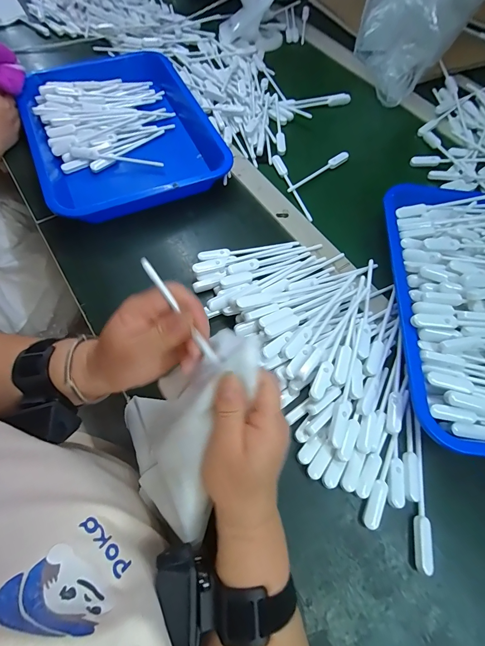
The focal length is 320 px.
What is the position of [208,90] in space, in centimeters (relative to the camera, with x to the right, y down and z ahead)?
(-6.2, -42.8, 59.7)

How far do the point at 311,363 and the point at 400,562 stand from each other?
0.197 m

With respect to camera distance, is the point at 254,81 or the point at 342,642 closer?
the point at 342,642

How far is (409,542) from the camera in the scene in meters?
0.305

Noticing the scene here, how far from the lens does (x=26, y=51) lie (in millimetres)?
685

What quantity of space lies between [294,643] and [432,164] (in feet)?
2.116

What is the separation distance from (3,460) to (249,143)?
1.762ft

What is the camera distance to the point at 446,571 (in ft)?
0.978

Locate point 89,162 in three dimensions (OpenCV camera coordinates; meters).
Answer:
(-0.237, -0.248, 0.502)

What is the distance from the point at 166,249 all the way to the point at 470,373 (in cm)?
39.2

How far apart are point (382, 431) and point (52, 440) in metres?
0.309

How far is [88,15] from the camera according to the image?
73.3 centimetres

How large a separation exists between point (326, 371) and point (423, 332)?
114 millimetres

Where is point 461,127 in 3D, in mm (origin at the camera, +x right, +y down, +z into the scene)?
(393, -350, 583)

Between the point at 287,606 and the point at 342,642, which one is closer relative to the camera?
the point at 287,606

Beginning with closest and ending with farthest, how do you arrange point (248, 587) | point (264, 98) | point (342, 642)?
point (248, 587) → point (342, 642) → point (264, 98)

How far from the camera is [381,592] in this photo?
28.7cm

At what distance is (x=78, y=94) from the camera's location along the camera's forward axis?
1.800ft

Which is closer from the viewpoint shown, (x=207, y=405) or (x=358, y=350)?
(x=207, y=405)

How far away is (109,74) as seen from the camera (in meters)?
0.586

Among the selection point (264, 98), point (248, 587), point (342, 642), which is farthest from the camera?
point (264, 98)

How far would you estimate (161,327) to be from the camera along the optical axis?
9.52 inches

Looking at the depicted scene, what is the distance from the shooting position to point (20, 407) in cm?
28.2
